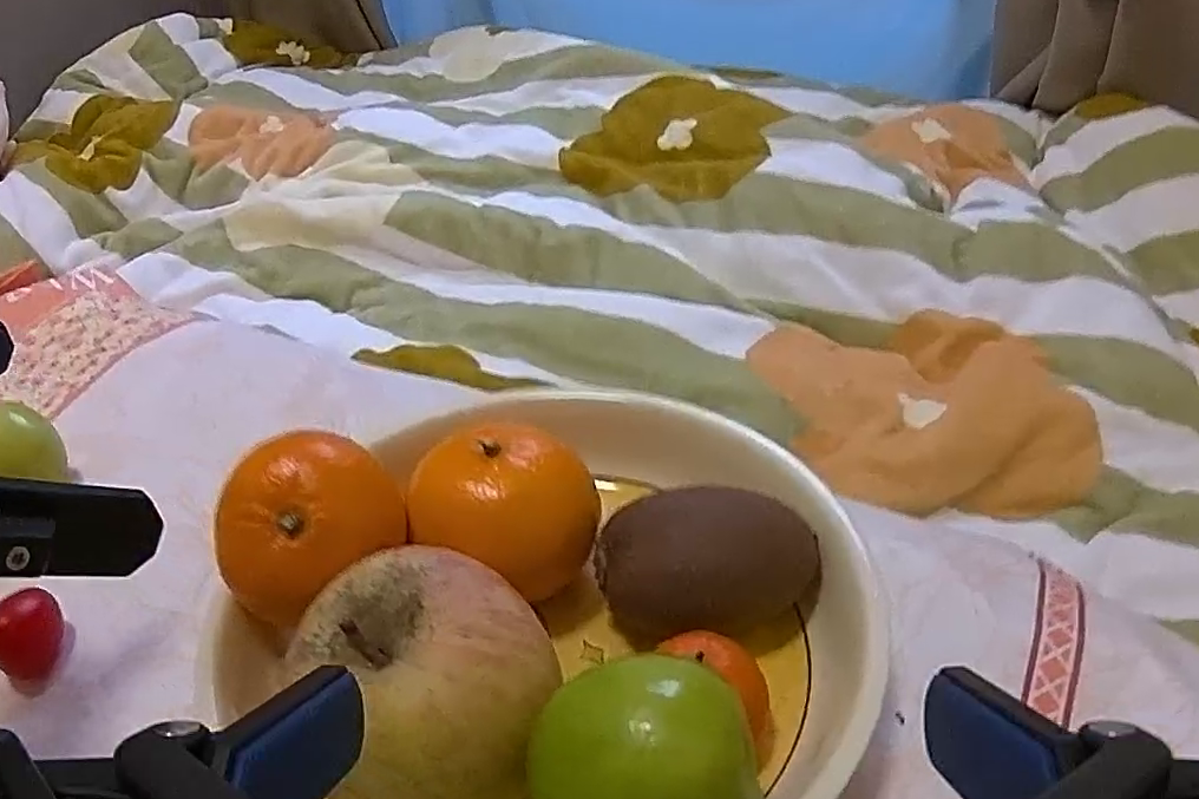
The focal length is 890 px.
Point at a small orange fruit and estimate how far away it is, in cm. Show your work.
Location: (502, 493)
Opposite edges: (424, 458), (592, 544)
Size in the image = sqrt((592 - 424)^2 + (544 - 458)^2) = 189 px
True size ≈ 5.8 cm
Distance from the camera = focal length * true size / size in the image = 890 * 5.8 / 189 = 27.3 cm
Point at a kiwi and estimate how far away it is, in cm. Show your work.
Location: (692, 557)
Opposite edges: (596, 572), (818, 549)
Size in the image = sqrt((818 - 596)^2 + (572 - 549)^2) = 223 px
True size ≈ 6.6 cm
Distance from the camera = focal length * true size / size in the image = 890 * 6.6 / 223 = 26.3 cm
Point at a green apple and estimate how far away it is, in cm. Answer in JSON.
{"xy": [639, 760], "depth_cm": 17.2}
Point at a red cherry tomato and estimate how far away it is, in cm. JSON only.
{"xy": [23, 633], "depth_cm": 25.4}
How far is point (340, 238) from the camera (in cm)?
87.2
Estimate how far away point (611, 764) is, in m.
0.174
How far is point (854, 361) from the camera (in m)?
0.677
